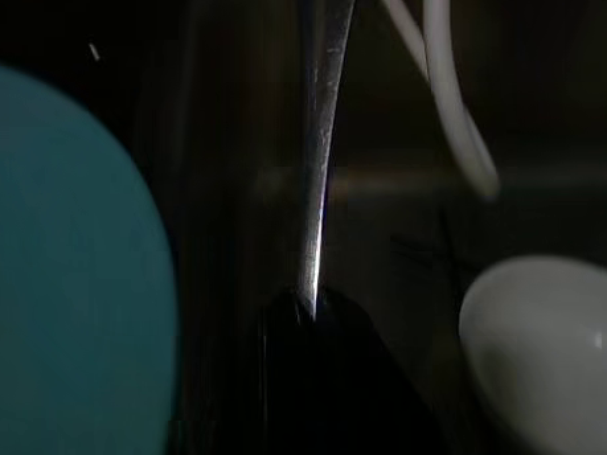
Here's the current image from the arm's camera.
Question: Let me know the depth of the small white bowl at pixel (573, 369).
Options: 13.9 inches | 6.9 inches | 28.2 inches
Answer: 13.9 inches

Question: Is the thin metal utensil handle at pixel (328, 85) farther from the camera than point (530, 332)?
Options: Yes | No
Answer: No

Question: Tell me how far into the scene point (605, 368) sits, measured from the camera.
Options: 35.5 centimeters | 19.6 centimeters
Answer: 35.5 centimeters

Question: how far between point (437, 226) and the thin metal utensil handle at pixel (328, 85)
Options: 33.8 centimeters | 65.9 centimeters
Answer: 33.8 centimeters

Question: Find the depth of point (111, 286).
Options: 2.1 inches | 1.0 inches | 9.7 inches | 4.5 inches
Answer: 4.5 inches

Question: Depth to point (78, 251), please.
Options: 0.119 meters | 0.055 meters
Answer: 0.119 meters

